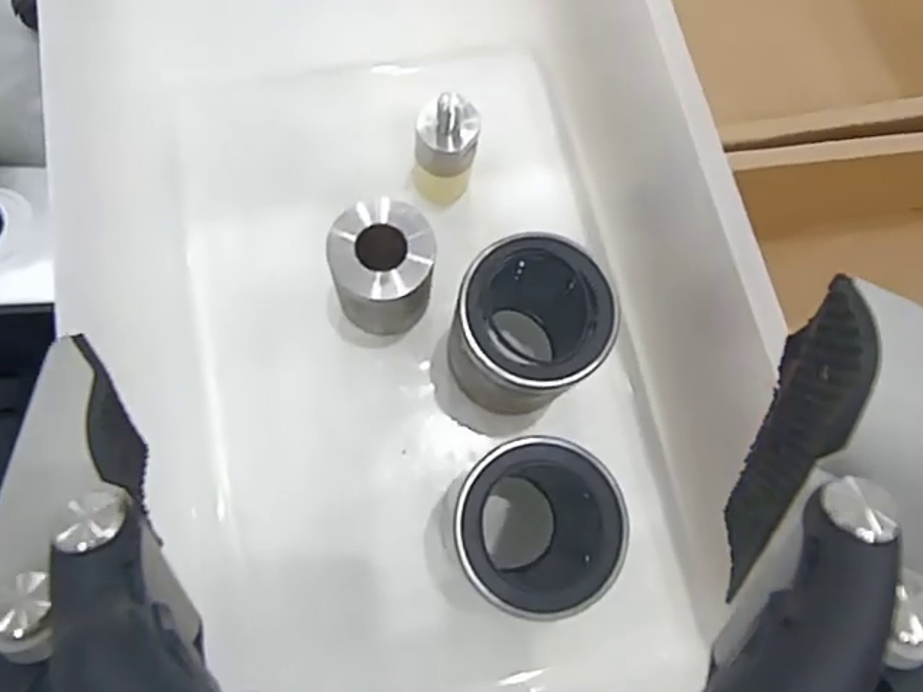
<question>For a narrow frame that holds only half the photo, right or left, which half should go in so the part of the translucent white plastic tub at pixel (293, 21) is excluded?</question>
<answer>right</answer>
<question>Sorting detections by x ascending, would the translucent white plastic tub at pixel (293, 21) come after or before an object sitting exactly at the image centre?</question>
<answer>before</answer>
